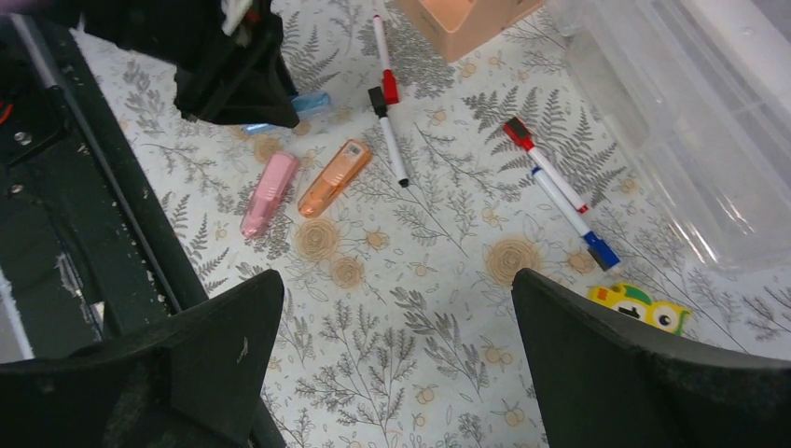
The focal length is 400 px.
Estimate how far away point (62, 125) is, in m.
0.42
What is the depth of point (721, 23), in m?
0.23
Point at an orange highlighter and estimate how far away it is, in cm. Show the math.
Position in the image: (350, 161)
Endpoints: (301, 214), (364, 144)
Apparent size = sqrt((364 - 301)**2 + (214 - 144)**2) = 94 px
Actual size ~ 8.4 cm
Distance from the camera = focal length * actual size / apparent size = 400 * 8.4 / 94 = 35.7 cm
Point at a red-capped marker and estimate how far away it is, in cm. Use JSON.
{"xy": [388, 79], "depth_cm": 38.9}
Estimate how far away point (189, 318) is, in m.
0.10
